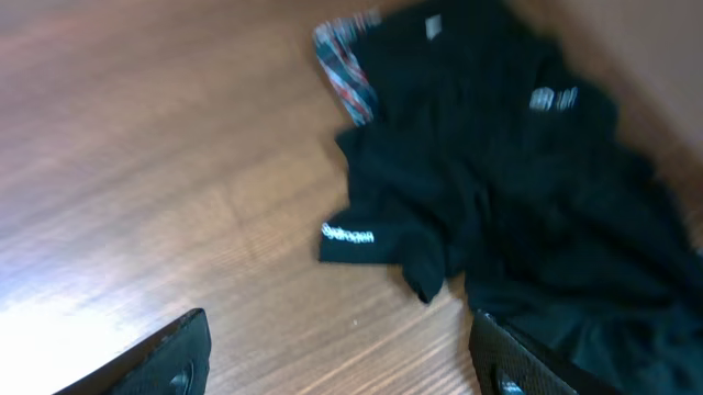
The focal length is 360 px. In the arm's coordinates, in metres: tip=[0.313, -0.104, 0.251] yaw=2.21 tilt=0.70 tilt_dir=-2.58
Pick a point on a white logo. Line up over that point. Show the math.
White logo: pixel (335, 234)
Spot straight below the gripper: (330, 303)
Error right in the image ≈ 0.003 m
Error up in the image ≈ 0.066 m
Image right, in the arm's axes = (cos(yaw), sin(yaw)) = (cos(2.21), sin(2.21)) = (-0.597, 0.803)
Image up, in the arm's axes = (-sin(yaw), cos(yaw)) = (-0.803, -0.597)
Move = error right · image right + error up · image up = 0.003 · (-0.597, 0.803) + 0.066 · (-0.803, -0.597) = (-0.055, -0.037) m
Target = tip + move = (0.313, -0.104) + (-0.055, -0.037) = (0.258, -0.141) m
Distance to move = √((-0.055)² + (-0.037)²) = 0.066 m
Already lined up (within 0.02 m)? 0.066 ≥ 0.02, so no
